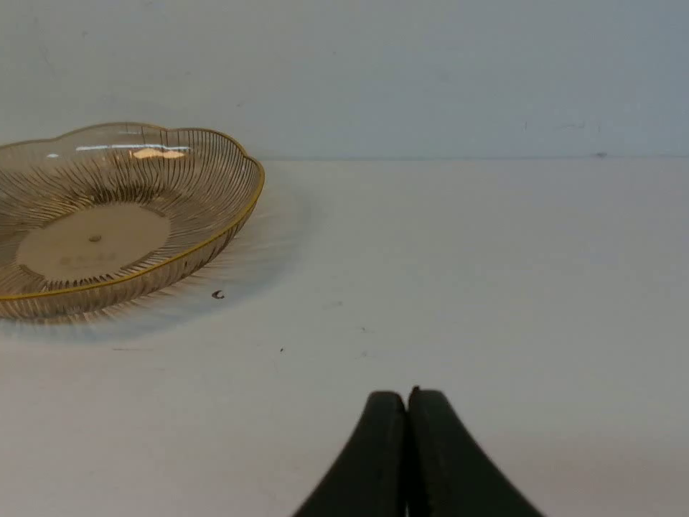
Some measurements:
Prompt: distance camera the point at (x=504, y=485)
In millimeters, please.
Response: 81 mm.

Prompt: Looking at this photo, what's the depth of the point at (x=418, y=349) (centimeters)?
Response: 35.4 cm.

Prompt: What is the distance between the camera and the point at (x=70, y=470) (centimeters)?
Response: 30.3 cm.

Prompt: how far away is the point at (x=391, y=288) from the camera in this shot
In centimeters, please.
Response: 40.5 cm.

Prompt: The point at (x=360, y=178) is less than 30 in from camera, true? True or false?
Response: True.

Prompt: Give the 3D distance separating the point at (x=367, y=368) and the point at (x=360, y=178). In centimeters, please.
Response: 23.5 cm.

